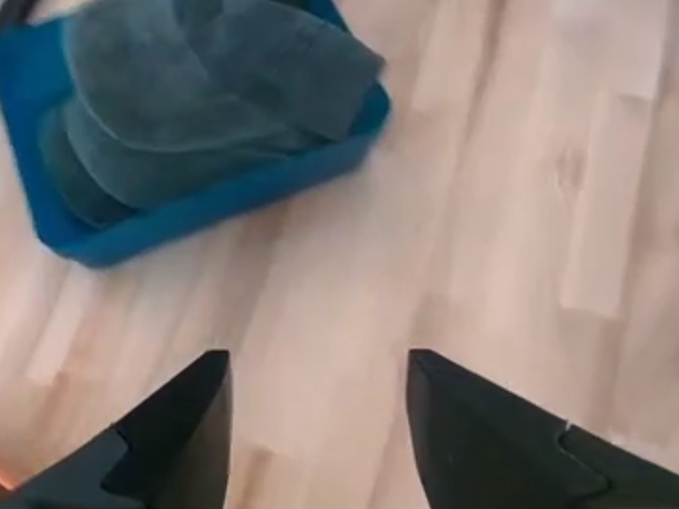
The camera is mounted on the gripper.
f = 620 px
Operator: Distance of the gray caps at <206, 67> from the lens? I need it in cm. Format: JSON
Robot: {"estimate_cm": 39.2}
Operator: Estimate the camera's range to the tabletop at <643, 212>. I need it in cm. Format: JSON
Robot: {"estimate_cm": 48.8}
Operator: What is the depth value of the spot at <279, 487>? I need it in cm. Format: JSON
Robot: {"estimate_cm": 39.7}
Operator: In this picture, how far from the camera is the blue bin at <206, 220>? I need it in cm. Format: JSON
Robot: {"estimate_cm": 44.2}
